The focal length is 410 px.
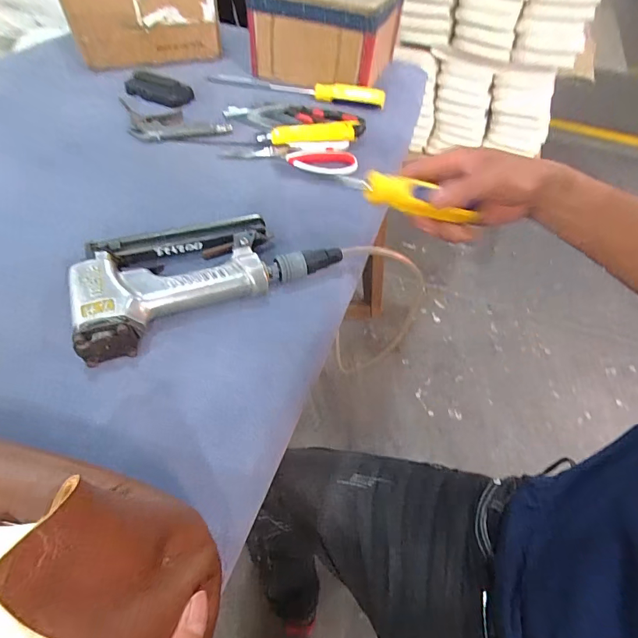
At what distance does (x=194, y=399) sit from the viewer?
0.33m

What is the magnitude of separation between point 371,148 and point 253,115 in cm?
18.5

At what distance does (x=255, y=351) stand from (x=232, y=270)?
0.08 meters

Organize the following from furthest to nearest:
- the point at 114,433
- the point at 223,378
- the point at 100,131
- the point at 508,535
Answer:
the point at 100,131 > the point at 508,535 > the point at 223,378 > the point at 114,433

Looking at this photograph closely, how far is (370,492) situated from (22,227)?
0.50 m

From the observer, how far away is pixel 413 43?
4.678ft

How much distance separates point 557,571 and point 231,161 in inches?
22.92

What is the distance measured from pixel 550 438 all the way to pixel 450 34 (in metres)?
1.35

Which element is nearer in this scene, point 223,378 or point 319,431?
point 223,378

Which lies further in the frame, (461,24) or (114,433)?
(461,24)

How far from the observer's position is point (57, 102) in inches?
25.34

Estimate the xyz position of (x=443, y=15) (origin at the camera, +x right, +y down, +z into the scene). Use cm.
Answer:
(41.0, -99.8, 134.1)

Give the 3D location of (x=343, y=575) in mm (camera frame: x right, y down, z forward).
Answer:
(29, 303, 482)

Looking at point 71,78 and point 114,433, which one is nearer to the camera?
point 114,433

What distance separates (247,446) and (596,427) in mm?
1196

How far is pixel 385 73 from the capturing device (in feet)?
2.41

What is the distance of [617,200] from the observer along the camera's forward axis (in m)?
0.36

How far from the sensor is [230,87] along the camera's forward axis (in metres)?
0.69

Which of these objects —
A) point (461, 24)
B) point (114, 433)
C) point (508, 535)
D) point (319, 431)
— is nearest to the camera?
point (114, 433)

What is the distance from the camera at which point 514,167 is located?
0.35 metres

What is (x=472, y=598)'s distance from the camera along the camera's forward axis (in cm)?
40.4

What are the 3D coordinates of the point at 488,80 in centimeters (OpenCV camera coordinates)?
(61.8, -87.3, 149.0)

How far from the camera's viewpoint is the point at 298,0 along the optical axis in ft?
2.08
